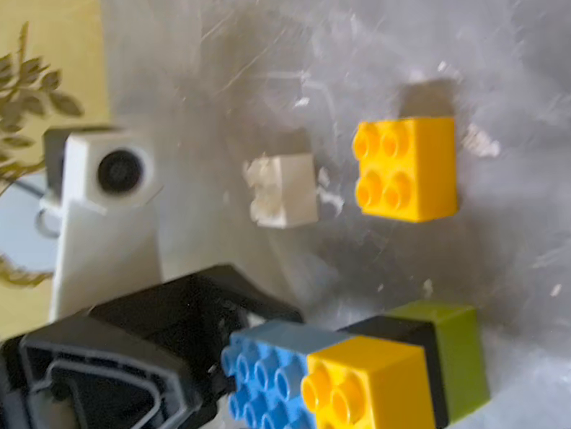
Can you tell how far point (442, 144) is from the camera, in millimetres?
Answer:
154 mm
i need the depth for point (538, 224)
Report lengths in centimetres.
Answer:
13.4 cm
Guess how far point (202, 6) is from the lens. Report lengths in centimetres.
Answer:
37.2 cm
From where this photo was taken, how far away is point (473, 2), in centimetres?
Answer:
14.6 cm
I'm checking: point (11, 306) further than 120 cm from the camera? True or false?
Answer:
false
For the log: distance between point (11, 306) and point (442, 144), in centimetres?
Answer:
71.0 cm
